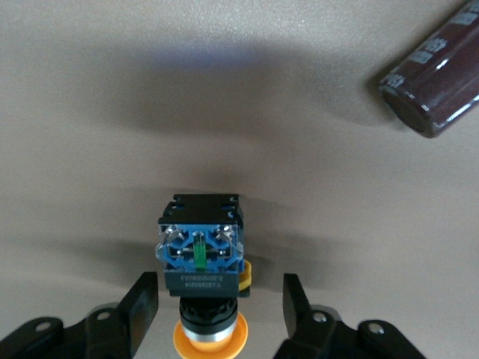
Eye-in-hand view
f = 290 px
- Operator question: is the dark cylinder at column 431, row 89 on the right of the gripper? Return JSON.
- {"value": true}
